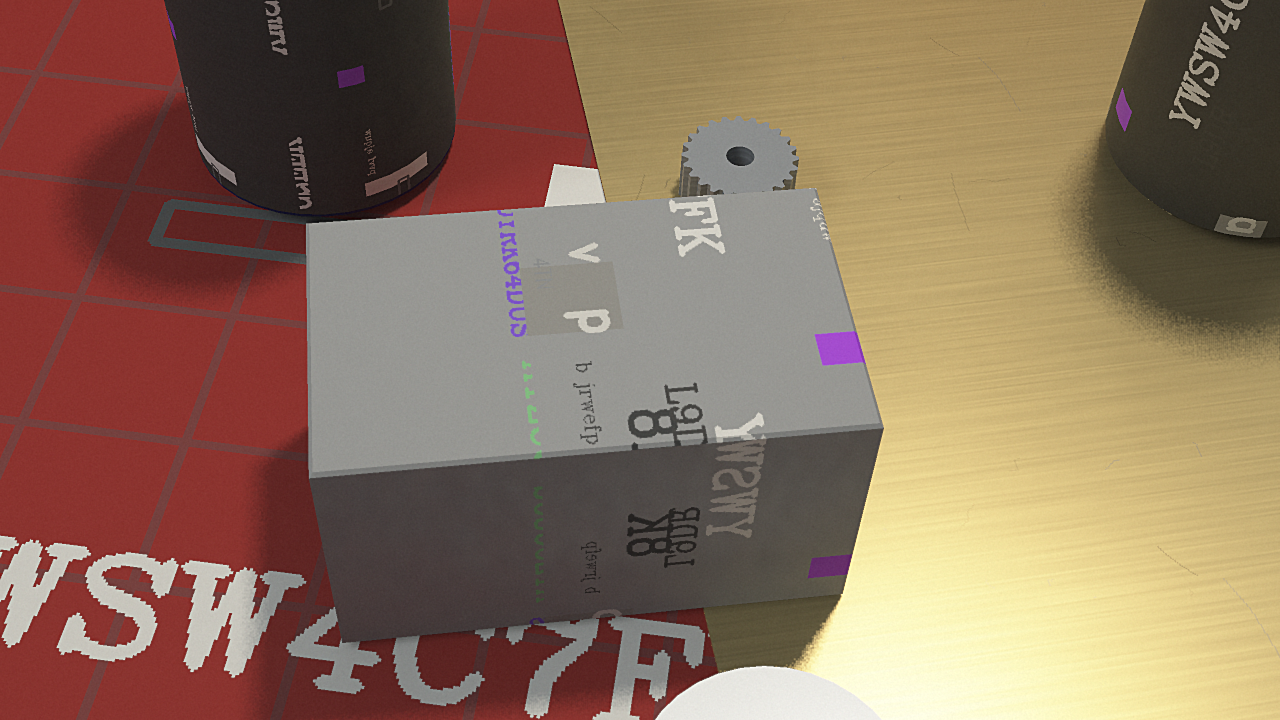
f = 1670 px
<question>What's the camera's distance to point 112,119?
a. 49 centimetres b. 27 centimetres</question>
<answer>a. 49 centimetres</answer>
<question>Give the depth of the box seen at 583,411 relative to the camera.
a. 34 centimetres b. 63 centimetres</question>
<answer>a. 34 centimetres</answer>
<question>please estimate depth for the gear seen at 737,159
a. 30 centimetres b. 47 centimetres</question>
<answer>b. 47 centimetres</answer>
<question>does point 633,348 sit closer to the lens than point 1046,380 does
a. No b. Yes</question>
<answer>b. Yes</answer>
<question>Along the viewing direction, how far away is point 825,330?
a. 73 centimetres b. 36 centimetres</question>
<answer>b. 36 centimetres</answer>
